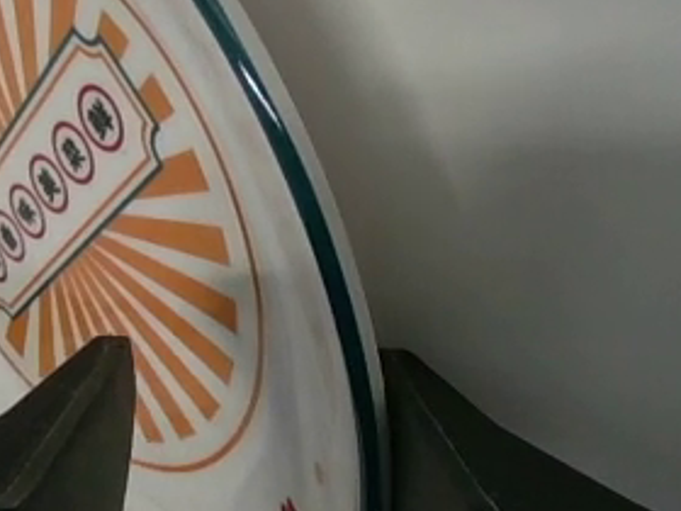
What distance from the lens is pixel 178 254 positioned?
0.15 m

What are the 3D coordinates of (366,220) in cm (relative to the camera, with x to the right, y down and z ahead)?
(0.3, -0.5, 13.6)

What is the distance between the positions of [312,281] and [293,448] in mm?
32

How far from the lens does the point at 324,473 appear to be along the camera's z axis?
0.14 meters

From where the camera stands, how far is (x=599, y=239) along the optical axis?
0.374ft

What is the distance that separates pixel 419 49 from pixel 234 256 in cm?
4.3

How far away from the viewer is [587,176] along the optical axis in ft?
0.36

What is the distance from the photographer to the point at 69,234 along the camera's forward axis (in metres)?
0.17

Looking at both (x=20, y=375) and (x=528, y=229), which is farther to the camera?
(x=20, y=375)

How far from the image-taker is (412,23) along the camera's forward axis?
0.385 feet

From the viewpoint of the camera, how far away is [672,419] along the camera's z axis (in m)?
0.12

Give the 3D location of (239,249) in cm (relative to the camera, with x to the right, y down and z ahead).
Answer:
(-1.5, -0.1, 14.1)

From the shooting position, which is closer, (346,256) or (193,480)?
(346,256)

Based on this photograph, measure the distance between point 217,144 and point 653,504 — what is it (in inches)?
2.95

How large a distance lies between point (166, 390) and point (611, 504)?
9.8cm

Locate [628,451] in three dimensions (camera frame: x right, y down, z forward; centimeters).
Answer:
(3.6, 2.5, 12.5)

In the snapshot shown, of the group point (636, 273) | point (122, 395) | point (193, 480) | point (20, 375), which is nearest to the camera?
point (636, 273)

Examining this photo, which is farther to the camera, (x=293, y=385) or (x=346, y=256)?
(x=293, y=385)

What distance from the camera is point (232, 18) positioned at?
0.370 feet

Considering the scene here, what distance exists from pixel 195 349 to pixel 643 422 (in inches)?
2.84

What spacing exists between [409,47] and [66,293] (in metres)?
0.09

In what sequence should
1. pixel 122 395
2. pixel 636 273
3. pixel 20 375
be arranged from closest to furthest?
pixel 636 273 → pixel 122 395 → pixel 20 375

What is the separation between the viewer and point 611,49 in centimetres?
10.3
